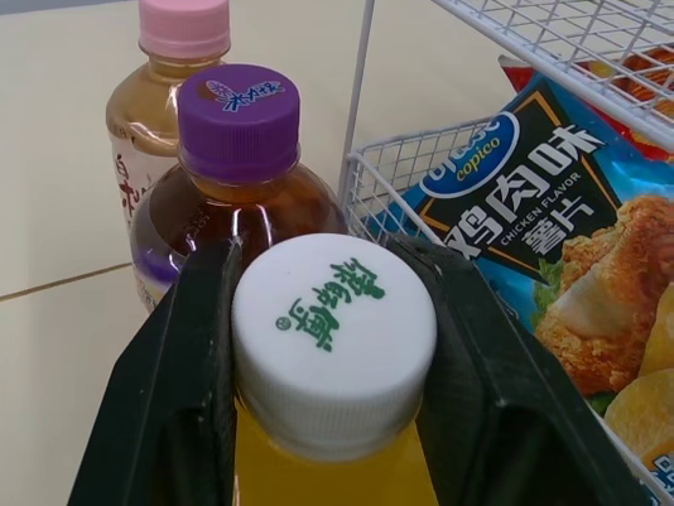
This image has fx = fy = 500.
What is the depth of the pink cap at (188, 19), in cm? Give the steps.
Real span ~ 2.9 cm
Edges: (140, 19), (229, 19)
Span in pixels = 229 - 140 = 89 px
Depth = focal length * real span / span in pixels = 500 * 2.9 / 89 = 16.3 cm
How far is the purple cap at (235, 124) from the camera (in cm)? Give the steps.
Real span ~ 2.6 cm
Edges: (179, 124), (298, 124)
Span in pixels = 298 - 179 = 119 px
Depth = focal length * real span / span in pixels = 500 * 2.6 / 119 = 10.9 cm
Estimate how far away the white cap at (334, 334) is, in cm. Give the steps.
Real span ~ 3.4 cm
Edges: (328, 235), (343, 460)
Span in pixels = sqrt((343 - 328)**2 + (460 - 235)**2) = 225 px
Depth = focal length * real span / span in pixels = 500 * 3.4 / 225 = 7.6 cm
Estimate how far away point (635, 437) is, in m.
0.160
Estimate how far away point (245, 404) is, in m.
0.077
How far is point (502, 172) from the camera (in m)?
0.211
